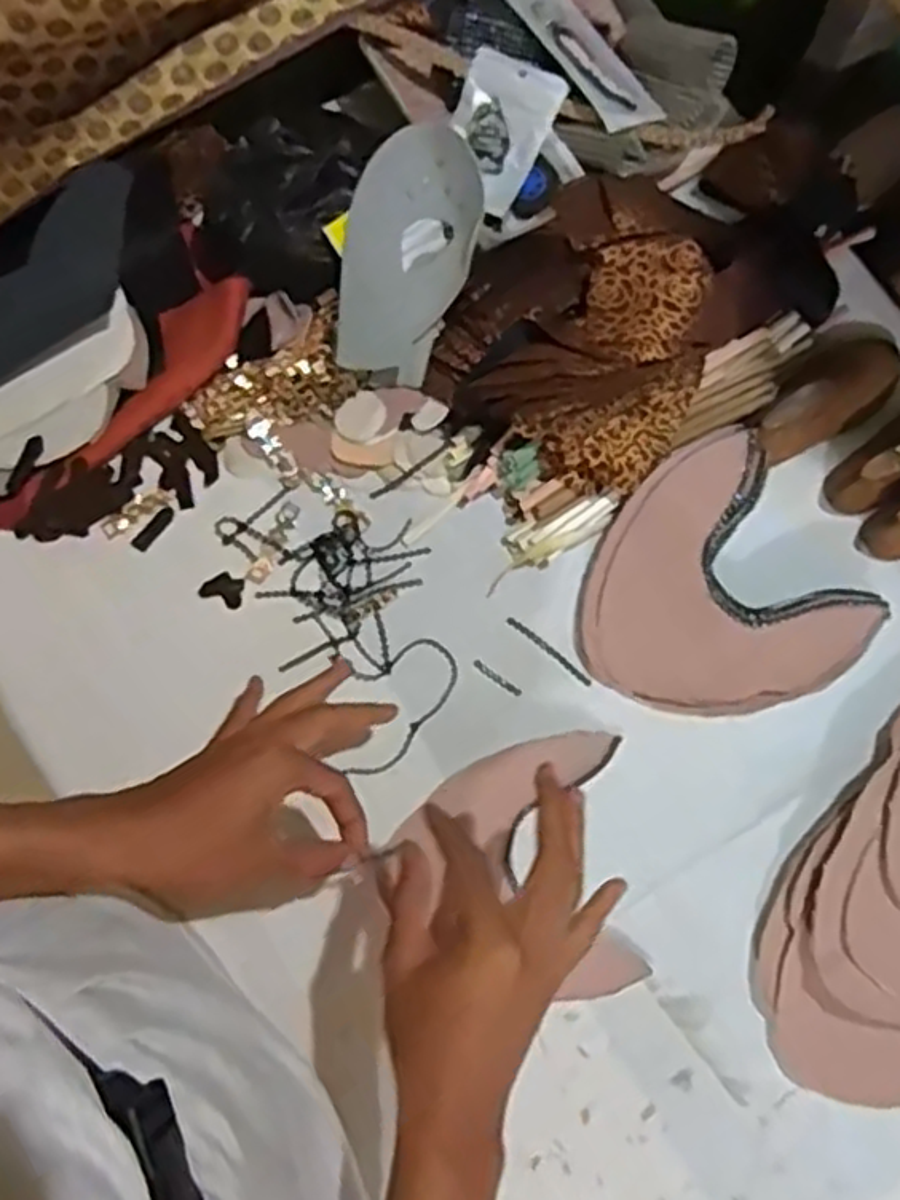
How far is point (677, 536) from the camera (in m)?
0.60
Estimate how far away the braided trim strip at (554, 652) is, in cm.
64.8
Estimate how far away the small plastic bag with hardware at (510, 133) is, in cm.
66.2
